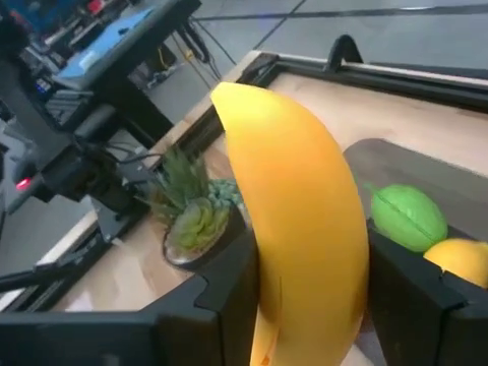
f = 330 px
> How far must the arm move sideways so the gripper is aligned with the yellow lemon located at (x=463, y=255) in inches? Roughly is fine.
5 inches to the right
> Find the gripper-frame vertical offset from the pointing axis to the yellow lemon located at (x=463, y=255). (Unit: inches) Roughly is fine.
3 inches down
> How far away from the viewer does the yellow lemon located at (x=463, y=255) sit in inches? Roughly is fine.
9 inches
